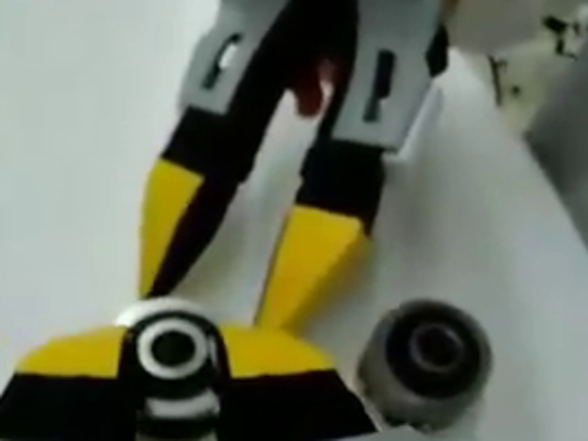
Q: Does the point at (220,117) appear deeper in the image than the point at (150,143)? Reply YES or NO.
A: NO
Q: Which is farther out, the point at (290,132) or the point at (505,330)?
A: point at (290,132)
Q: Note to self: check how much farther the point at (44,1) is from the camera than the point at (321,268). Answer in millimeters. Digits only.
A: 249
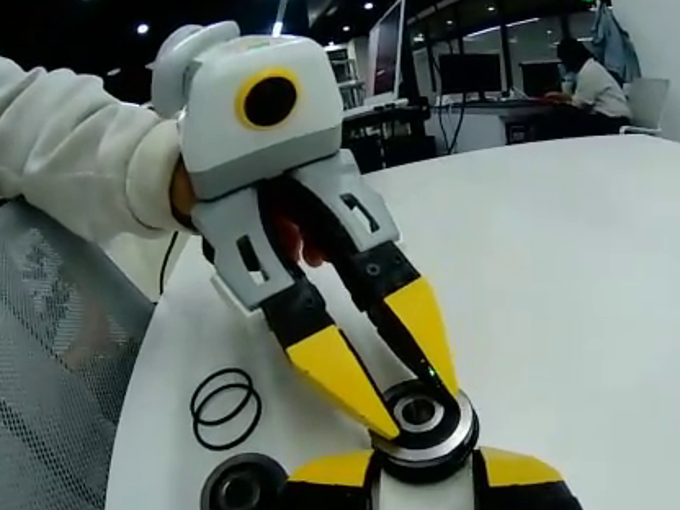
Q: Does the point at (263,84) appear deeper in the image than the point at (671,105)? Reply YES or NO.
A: NO
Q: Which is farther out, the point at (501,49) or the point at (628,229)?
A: point at (501,49)
